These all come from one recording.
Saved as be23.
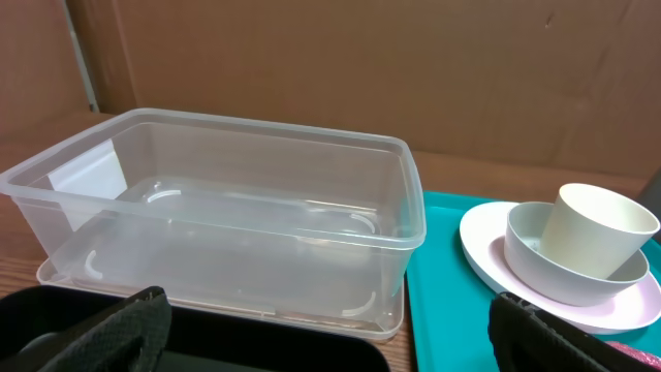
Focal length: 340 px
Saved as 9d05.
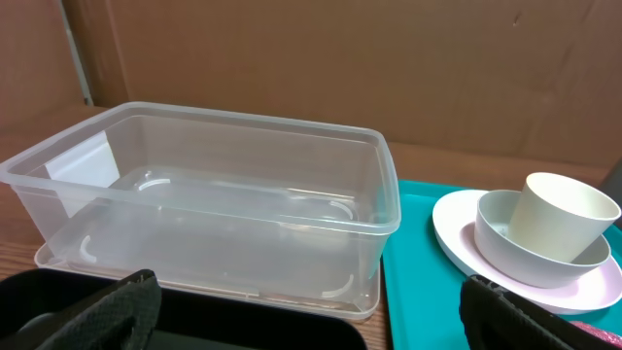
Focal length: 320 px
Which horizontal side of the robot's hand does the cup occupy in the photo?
Right.
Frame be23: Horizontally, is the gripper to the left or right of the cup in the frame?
Left.
